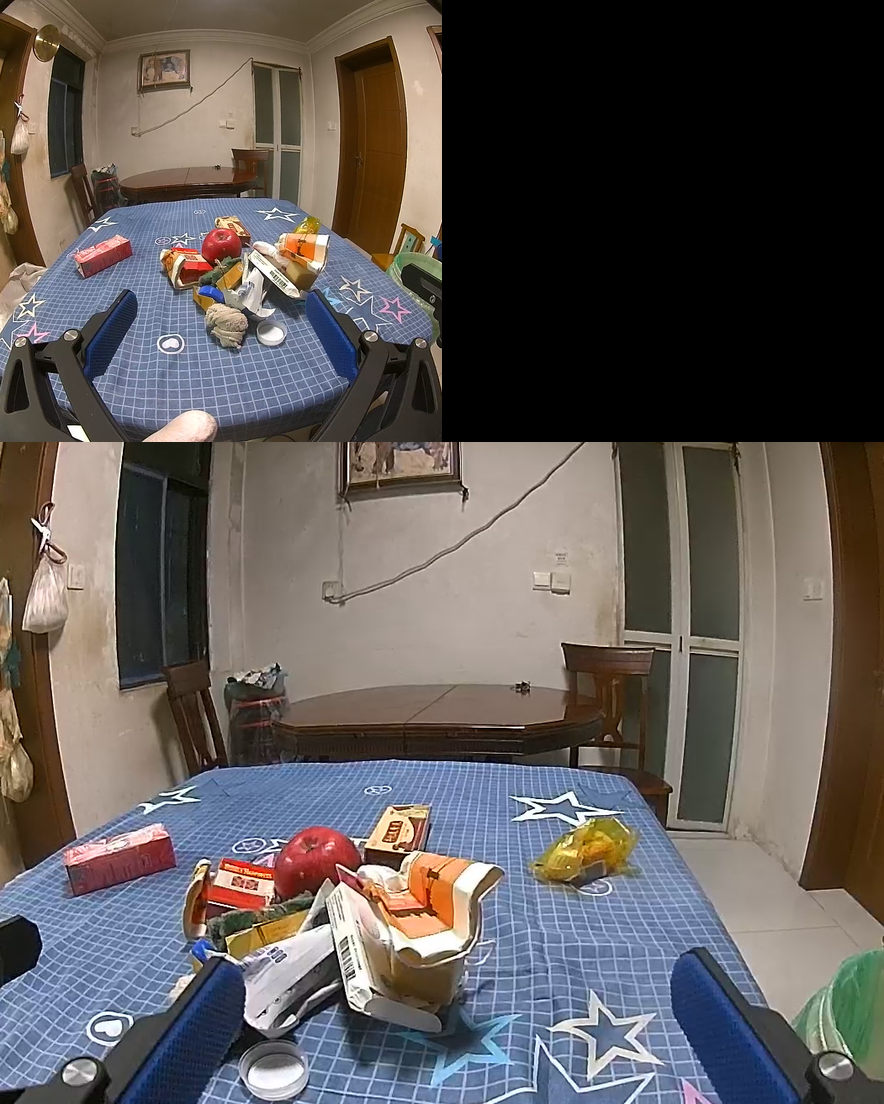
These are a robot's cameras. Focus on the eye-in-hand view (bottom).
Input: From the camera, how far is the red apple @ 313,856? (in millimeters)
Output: 406 millimeters
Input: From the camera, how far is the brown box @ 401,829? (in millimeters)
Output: 542 millimeters
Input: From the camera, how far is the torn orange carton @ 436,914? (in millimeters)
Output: 313 millimeters
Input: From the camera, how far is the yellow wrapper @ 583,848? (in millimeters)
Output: 470 millimeters
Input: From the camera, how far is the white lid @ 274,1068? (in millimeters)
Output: 256 millimeters
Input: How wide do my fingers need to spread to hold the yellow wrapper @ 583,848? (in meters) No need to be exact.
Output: 0.05 meters
